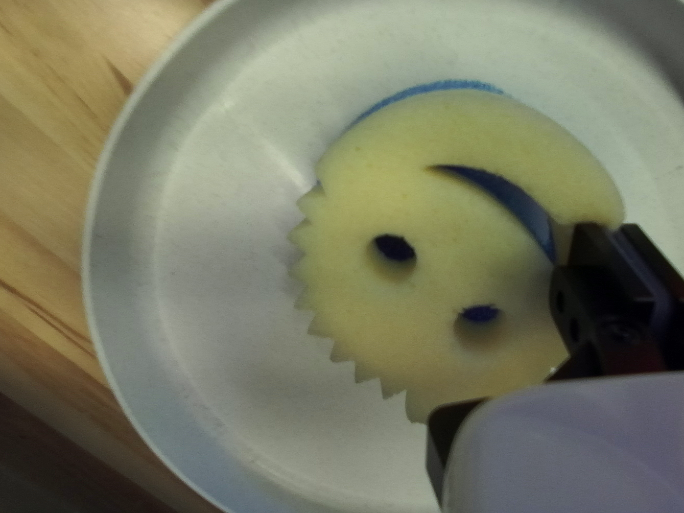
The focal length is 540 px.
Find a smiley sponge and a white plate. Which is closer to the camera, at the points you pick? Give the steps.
Smiley sponge: at (449, 226), depth ≈ 15.7 cm
White plate: at (194, 246), depth ≈ 19.9 cm
Comparison: 15.7 < 19.9
Closer to the camera: smiley sponge
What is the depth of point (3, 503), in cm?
25.7
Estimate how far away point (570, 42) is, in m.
0.17
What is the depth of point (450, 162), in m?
0.15
